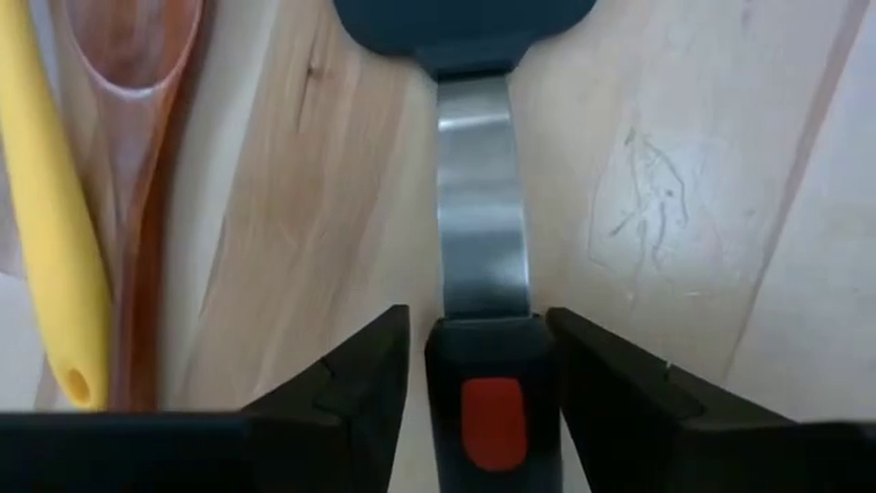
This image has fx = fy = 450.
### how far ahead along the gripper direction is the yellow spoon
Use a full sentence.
Counting only the direction the gripper points, the yellow spoon is ahead of the jaw tips by 10 millimetres.

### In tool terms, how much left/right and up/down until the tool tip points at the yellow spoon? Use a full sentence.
To center the yellow spoon on the tool axis, the gripper moves 107 millimetres to the left and 20 millimetres up.

